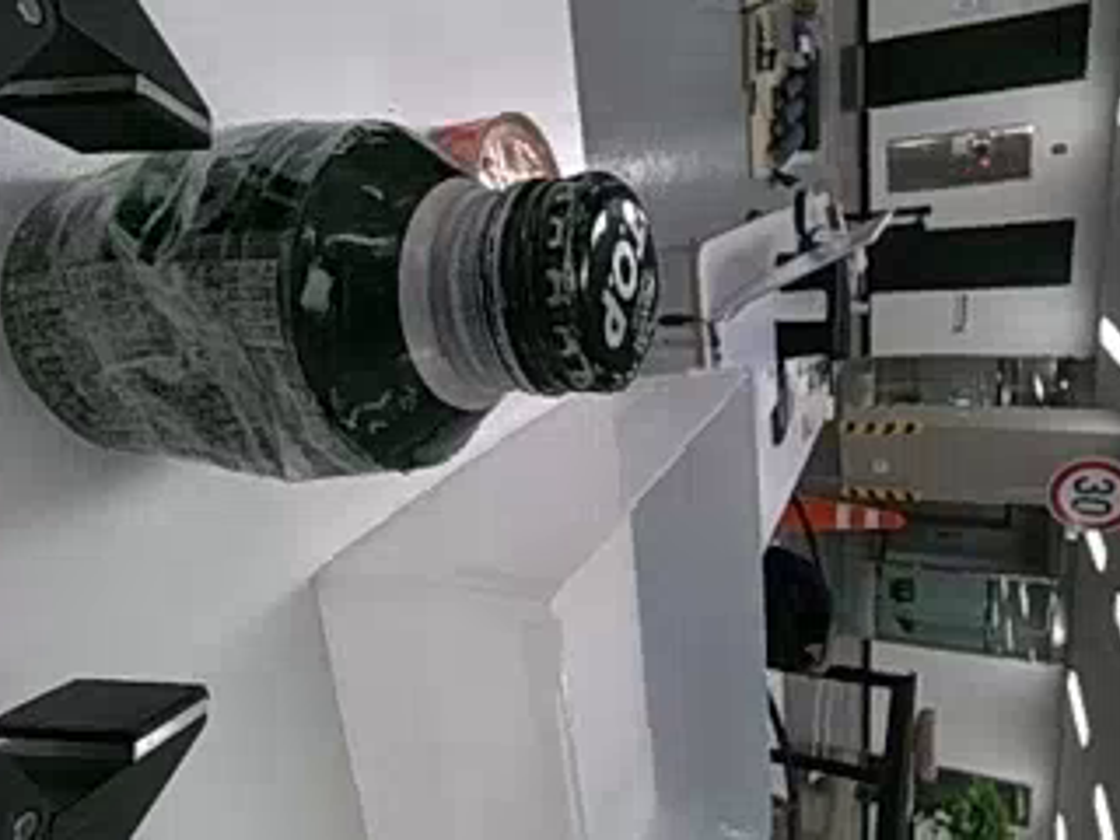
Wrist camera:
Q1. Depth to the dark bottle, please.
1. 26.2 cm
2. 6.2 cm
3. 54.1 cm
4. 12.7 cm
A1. 4. 12.7 cm

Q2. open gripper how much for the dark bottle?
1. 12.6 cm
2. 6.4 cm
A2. 2. 6.4 cm

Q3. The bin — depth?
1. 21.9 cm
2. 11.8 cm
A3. 1. 21.9 cm

